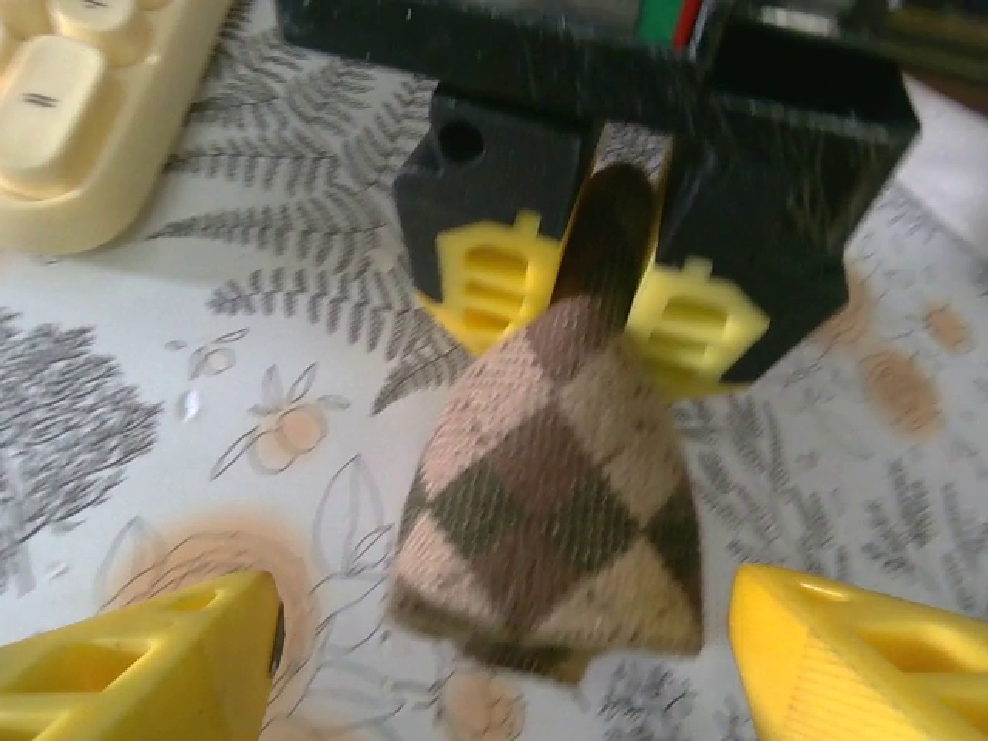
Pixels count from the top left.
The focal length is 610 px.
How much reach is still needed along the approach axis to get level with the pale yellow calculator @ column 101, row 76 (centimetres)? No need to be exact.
around 7 centimetres

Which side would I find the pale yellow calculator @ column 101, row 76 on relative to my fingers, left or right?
left

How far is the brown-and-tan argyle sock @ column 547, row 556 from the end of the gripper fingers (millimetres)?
around 9 millimetres

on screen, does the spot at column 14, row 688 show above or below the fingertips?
below

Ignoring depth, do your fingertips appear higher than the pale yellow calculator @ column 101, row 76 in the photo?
no

